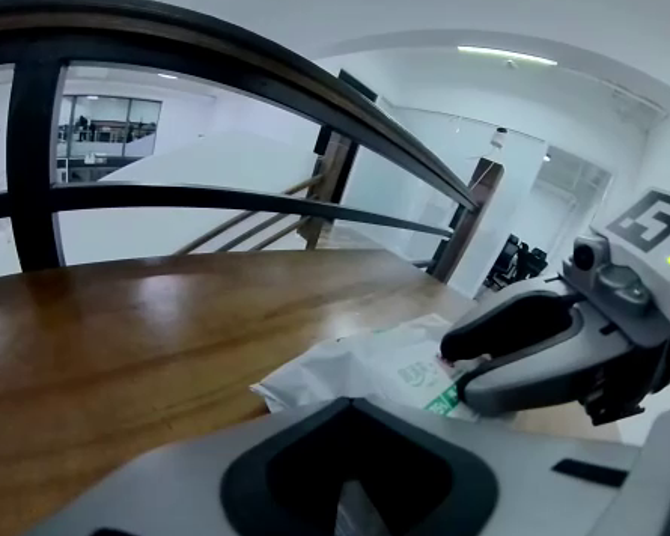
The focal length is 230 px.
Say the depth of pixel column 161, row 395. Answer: The estimated depth of pixel column 161, row 395 from the camera is 0.3 ft.
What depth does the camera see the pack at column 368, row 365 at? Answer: The distance from the camera to the pack at column 368, row 365 is 0.4 ft.
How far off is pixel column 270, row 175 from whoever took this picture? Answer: In camera coordinates, pixel column 270, row 175 has a depth of 6.0 ft.
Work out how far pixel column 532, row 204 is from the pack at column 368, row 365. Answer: The real-world distance between pixel column 532, row 204 and the pack at column 368, row 365 is approximately 17.0 ft.
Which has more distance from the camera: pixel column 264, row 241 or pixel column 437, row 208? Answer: Given pixel column 437, row 208 and pixel column 264, row 241, the farther one from the lens is pixel column 437, row 208.
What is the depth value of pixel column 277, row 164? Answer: The z-distance from the camera to pixel column 277, row 164 is 6.1 ft.
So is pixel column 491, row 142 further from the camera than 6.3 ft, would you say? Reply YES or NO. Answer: NO
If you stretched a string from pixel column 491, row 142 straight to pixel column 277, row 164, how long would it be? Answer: The straight-line distance between pixel column 491, row 142 and pixel column 277, row 164 is 5.2 ft.
